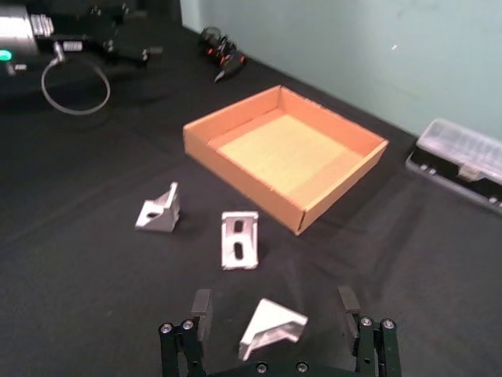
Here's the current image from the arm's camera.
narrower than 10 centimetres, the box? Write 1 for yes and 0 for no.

0

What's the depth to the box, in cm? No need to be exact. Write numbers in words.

thirty-seven centimetres

